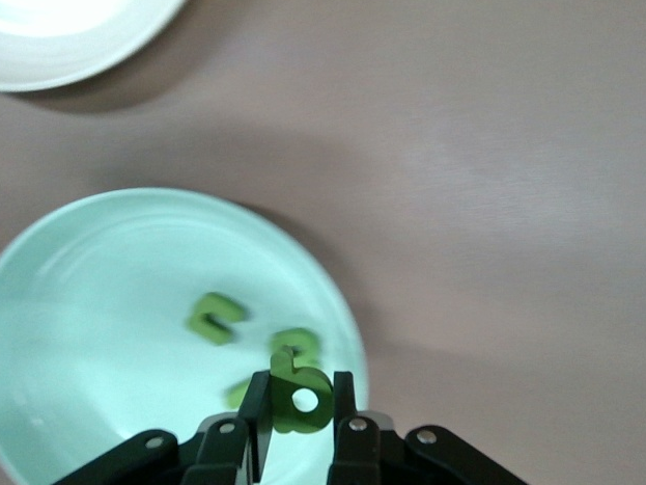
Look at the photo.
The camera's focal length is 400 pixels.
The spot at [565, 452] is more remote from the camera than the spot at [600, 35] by 40 millimeters.
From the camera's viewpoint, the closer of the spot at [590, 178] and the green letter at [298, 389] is the green letter at [298, 389].
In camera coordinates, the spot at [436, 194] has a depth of 206 millimeters.
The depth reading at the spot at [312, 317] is 212 millimeters.
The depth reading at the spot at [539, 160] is 201 millimeters.
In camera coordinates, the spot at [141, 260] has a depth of 214 millimeters.
